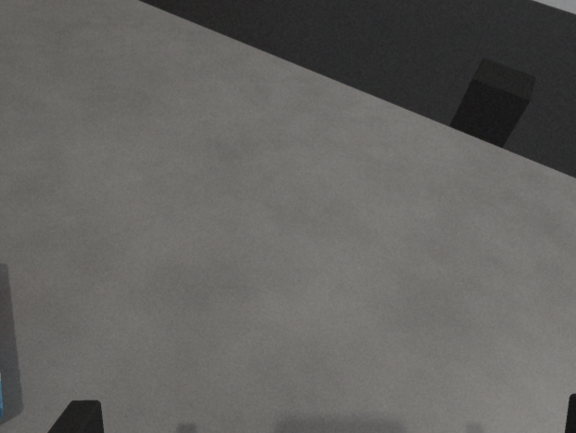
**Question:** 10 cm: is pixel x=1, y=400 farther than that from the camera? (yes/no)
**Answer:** yes

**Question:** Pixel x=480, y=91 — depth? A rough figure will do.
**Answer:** 108 cm

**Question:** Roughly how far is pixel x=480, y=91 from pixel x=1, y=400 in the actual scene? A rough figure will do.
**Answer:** 113 cm

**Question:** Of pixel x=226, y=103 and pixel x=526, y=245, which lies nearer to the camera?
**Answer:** pixel x=526, y=245

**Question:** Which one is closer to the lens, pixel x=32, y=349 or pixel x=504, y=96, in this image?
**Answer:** pixel x=32, y=349

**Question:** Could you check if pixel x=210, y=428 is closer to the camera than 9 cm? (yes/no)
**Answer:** no

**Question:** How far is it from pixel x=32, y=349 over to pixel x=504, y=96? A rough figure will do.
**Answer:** 111 cm

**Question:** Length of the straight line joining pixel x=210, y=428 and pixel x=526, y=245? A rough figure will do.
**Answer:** 22 cm

